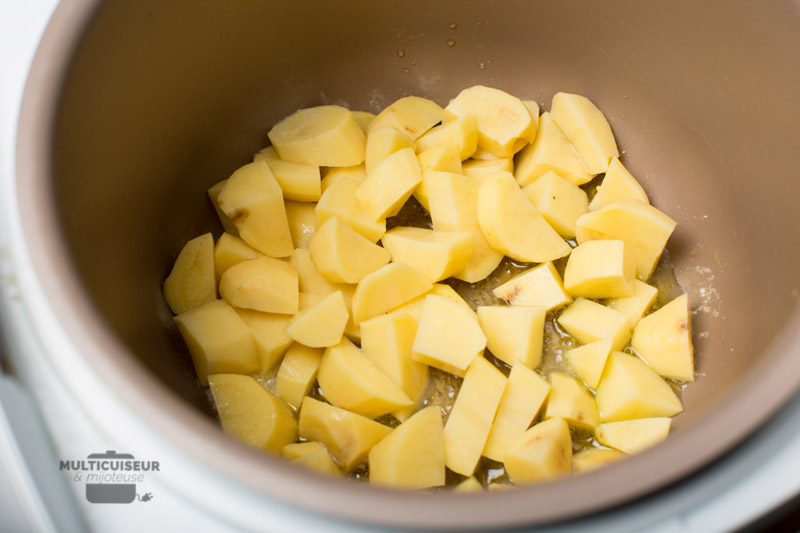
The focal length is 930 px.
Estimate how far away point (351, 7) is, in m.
0.325
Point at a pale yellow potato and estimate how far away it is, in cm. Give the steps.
Position in the image: (473, 416)
Edges: (457, 472), (487, 362)
Span in pixels = sqrt((487 - 457)**2 + (472 - 362)**2) = 114 px
Real span ~ 3.4 cm
Depth = focal length * real span / span in pixels = 930 * 3.4 / 114 = 27.7 cm
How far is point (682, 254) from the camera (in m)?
0.321
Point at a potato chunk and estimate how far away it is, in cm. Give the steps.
Position in the image: (252, 412)
Edges: (208, 376), (289, 442)
Span in pixels = sqrt((289 - 208)**2 + (442 - 376)**2) = 104 px
Real span ~ 3.1 cm
Depth = focal length * real span / span in pixels = 930 * 3.1 / 104 = 27.7 cm
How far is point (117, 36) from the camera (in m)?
0.263
